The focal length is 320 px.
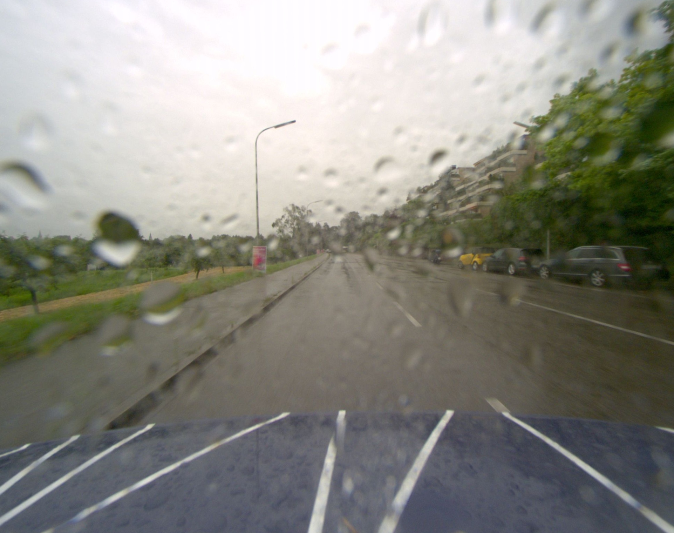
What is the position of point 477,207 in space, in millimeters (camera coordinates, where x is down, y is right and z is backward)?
(-9843, 23276, -51917)

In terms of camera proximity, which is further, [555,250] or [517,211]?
[517,211]

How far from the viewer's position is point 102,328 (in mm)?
6134

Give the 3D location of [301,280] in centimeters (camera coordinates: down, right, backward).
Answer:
(69, -183, -1700)

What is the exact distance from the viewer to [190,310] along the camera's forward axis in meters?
8.44

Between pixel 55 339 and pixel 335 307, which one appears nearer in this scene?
pixel 55 339

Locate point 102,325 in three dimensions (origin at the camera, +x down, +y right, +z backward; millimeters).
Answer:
(1096, -4380, -6118)

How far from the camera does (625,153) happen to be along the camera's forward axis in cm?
1145

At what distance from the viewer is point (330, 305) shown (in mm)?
9393

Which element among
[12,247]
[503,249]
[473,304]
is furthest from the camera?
[503,249]

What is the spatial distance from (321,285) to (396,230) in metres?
55.9

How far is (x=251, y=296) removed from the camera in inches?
432

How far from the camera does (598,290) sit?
10.9 m

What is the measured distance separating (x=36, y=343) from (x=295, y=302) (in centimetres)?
627

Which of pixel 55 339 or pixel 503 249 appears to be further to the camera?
pixel 503 249

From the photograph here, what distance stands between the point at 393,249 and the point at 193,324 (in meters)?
54.7

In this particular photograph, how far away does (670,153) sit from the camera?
8.88 metres

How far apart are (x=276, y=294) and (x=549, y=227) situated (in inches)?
673

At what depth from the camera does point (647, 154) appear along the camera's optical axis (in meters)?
10.9

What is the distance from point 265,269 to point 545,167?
51.1 ft

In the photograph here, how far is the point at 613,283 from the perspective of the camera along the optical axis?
1051 centimetres

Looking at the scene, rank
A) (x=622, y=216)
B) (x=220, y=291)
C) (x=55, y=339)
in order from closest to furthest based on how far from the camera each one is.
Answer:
(x=55, y=339)
(x=220, y=291)
(x=622, y=216)

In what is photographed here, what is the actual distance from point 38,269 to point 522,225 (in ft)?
97.2
